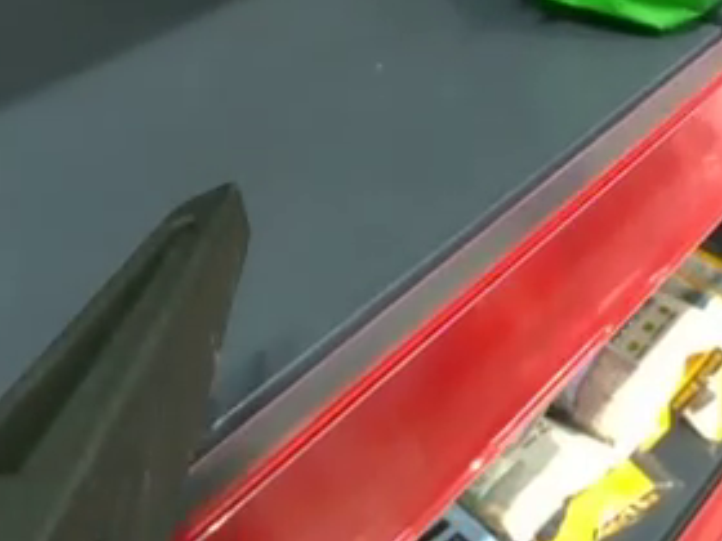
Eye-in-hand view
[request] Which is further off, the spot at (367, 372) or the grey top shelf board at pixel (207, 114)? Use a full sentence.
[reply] Of the spot at (367, 372) and the grey top shelf board at pixel (207, 114), the more distant from the viewpoint is the grey top shelf board at pixel (207, 114).
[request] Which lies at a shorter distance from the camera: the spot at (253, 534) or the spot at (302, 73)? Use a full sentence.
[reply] Of the two, the spot at (253, 534) and the spot at (302, 73), the one nearest the camera is the spot at (253, 534).
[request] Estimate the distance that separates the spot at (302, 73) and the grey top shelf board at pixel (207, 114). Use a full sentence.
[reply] From the spot at (302, 73) to the grey top shelf board at pixel (207, 114) it is 31 millimetres.
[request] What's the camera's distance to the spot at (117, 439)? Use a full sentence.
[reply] In camera coordinates, the spot at (117, 439) has a depth of 94 millimetres.
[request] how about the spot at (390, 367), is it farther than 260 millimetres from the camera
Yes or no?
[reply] No
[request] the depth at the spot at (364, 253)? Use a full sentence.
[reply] The range from the camera to the spot at (364, 253) is 198 millimetres.
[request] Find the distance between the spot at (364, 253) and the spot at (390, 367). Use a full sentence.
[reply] The distance separating the spot at (364, 253) and the spot at (390, 367) is roughly 30 millimetres.
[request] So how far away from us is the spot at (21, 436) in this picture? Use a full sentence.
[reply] The spot at (21, 436) appears at a camera distance of 94 millimetres.
